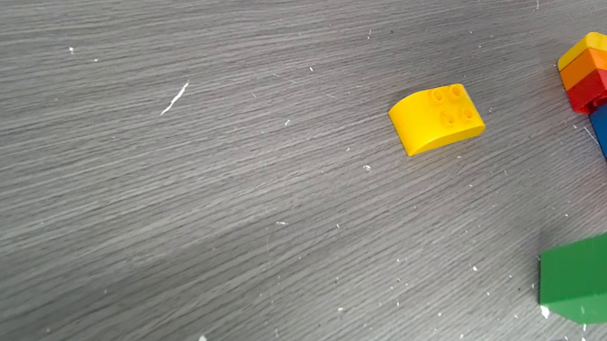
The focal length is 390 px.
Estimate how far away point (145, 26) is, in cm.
22.9
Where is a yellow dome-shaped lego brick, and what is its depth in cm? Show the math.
Location: (435, 117)
Edge pixels: (428, 90), (445, 145)
Size in the image = √((445 - 428)² + (145 - 90)²) = 58 px
Real size ≈ 3.4 cm
Depth = focal length × real size / size in the image = 390 × 3.4 / 58 = 22.9 cm
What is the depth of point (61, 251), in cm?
16.5
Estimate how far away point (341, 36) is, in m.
0.28
